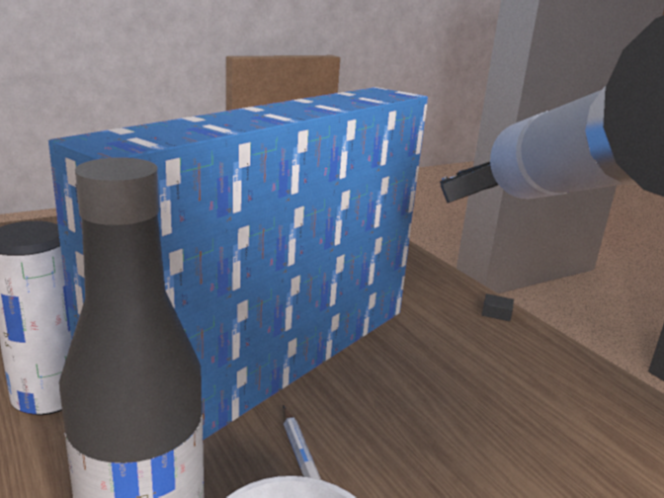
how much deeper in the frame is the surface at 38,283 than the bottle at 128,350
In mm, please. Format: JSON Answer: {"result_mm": 157}
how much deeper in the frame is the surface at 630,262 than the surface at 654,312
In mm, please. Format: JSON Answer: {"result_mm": 398}
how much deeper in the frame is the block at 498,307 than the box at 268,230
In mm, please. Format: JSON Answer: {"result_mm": 199}
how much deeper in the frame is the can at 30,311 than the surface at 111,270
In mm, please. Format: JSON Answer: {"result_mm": 171}
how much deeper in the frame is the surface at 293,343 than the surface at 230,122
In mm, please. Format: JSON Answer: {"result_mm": 87}
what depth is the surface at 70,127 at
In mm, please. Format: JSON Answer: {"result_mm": 2620}
